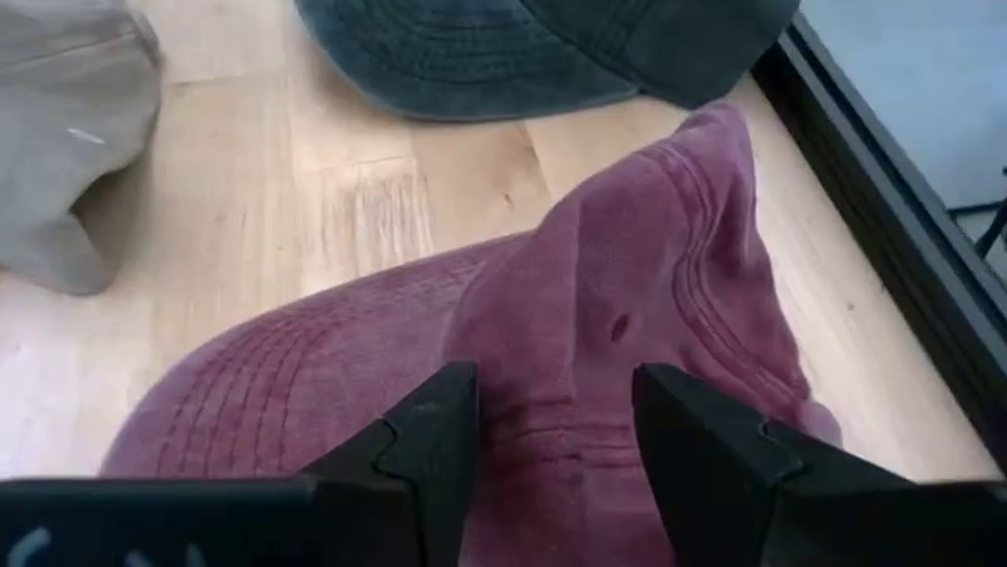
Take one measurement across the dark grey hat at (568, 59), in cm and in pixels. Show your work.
Physical span ≈ 16.5 cm
Endpoints: (332, 59), (754, 59)
Span in the image = 754 − 332 = 422 px
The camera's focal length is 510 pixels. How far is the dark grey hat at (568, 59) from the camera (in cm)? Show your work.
Distance = focal length × physical span / span in the image = 510 × 16.5 / 422 = 19.9 cm
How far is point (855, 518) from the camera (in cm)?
4.8
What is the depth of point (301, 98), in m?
0.209
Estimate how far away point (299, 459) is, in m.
0.118
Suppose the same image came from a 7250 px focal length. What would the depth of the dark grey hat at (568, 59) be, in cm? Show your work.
Distance = focal length × physical span / span in the image = 7250 × 16.5 / 422 = 283.5 cm
